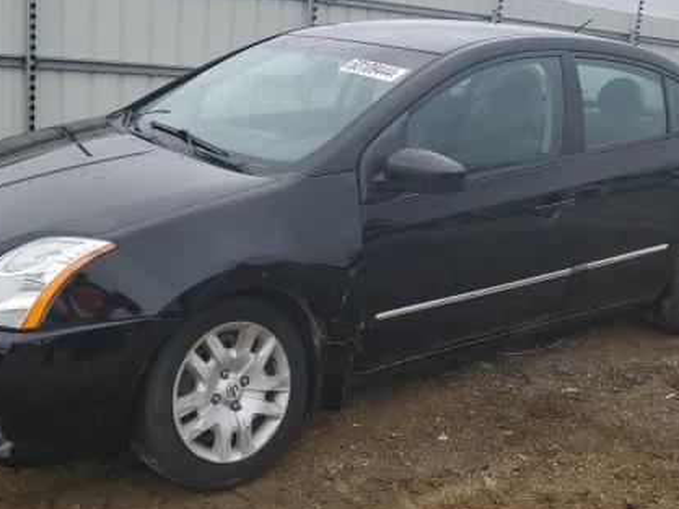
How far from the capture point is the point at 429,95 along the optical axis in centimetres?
350

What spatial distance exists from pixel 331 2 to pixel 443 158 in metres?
7.42

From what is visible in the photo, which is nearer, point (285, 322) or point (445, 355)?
point (285, 322)

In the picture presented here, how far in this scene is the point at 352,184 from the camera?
10.6 feet

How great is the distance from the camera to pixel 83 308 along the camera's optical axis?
2639 millimetres

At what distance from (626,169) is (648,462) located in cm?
140

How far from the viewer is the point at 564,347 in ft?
15.4

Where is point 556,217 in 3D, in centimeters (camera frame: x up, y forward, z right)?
(16, 386, 94)

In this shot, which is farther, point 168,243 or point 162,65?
point 162,65

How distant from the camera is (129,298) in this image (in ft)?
8.84

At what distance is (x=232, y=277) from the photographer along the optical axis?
2867mm

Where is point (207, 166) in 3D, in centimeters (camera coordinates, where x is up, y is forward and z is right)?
(32, 324, -48)

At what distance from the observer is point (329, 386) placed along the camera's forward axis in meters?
3.29

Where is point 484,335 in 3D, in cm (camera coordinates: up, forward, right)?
(-34, 378, 61)

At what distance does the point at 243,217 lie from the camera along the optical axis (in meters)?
2.96

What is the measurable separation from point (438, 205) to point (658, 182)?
1.50 m

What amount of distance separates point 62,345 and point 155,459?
1.68 ft

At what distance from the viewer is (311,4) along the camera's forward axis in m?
10.0

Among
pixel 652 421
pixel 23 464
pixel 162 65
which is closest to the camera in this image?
pixel 23 464

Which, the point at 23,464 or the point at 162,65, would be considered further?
the point at 162,65

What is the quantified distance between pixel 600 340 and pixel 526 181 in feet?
4.82

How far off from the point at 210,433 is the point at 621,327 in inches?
114

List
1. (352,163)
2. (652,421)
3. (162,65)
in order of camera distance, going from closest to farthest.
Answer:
(352,163) → (652,421) → (162,65)
